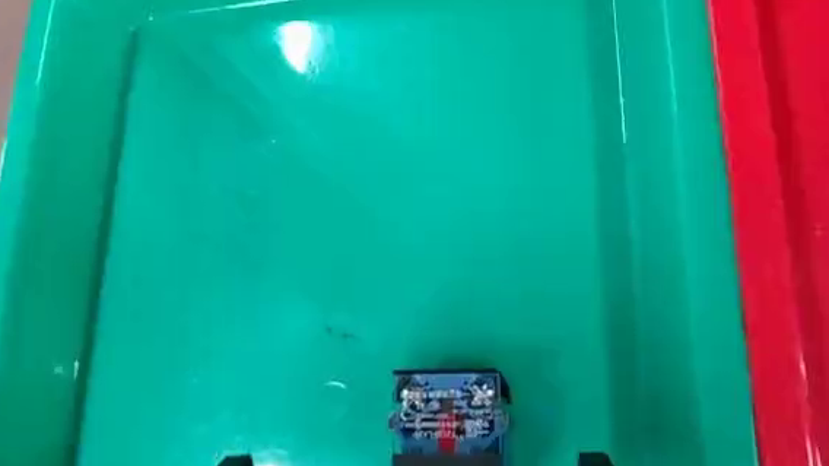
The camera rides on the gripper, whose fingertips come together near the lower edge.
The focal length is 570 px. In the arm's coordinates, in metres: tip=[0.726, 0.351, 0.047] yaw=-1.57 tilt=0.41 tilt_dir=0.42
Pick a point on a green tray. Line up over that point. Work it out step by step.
Green tray: at (326, 149)
Where the gripper would land: (432, 457)
Offset right in the picture ≈ -0.049 m
Offset up in the picture ≈ 0.116 m
Picture right, in the arm's axes = (cos(yaw), sin(yaw)) = (cos(-1.57), sin(-1.57)) = (0.001, -1.000)
Picture up, in the arm's axes = (-sin(yaw), cos(yaw)) = (1.000, 0.001)
Move = offset right × picture right + offset up × picture up = -0.049 × (0.001, -1.000) + 0.116 × (1.000, 0.001) = (0.116, 0.049) m
New position = tip + move = (0.726, 0.351) + (0.116, 0.049) = (0.842, 0.400) m
Length of the move = √(0.116² + 0.049²) = 0.126 m
Lined up to begin with (within 0.02 m)? 0.126 ≥ 0.02, so no
